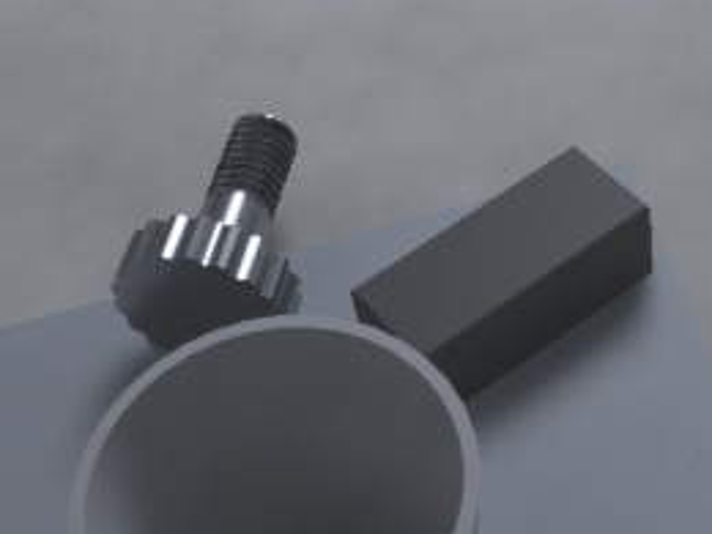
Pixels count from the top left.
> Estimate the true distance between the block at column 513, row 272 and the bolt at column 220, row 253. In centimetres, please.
roughly 7.3 cm
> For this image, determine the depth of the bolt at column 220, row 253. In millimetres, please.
I'd say 390 mm.
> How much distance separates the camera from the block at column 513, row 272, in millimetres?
394 mm.
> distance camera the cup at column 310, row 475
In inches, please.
I'd say 13.6 in.
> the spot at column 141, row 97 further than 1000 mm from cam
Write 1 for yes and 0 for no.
0
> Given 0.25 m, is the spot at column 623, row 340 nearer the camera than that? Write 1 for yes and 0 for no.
0
